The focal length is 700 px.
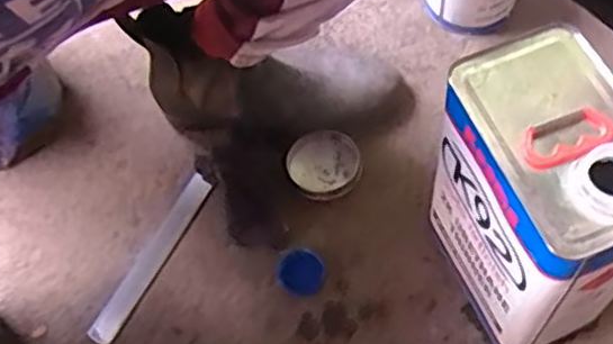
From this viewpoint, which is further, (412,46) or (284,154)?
(412,46)

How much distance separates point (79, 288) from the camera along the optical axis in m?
0.71

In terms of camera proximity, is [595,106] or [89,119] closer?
[595,106]

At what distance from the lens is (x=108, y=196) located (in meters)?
0.78

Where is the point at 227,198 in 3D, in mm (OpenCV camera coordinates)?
(-81, 27, 733)

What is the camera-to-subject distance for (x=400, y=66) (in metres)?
0.81

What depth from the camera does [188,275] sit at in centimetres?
71.0

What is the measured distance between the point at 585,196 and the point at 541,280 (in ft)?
0.21

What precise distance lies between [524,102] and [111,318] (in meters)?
0.44

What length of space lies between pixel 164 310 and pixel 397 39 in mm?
406

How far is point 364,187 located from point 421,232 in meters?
0.08

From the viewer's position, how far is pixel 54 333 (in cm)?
69.6

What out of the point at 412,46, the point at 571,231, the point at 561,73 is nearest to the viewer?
the point at 571,231

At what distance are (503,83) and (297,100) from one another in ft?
0.98

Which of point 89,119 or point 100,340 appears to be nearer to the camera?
point 100,340

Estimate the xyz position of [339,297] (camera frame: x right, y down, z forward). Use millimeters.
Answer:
(32, 122, 684)

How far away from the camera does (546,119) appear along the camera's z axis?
47.6 centimetres

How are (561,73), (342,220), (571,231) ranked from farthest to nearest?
1. (342,220)
2. (561,73)
3. (571,231)

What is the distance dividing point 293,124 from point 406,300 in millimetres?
222

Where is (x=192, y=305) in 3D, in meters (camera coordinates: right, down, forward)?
(-0.111, 0.131, 0.696)

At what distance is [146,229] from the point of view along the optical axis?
0.75 meters

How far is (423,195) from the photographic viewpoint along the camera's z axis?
729 mm

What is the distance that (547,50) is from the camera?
49.9 cm
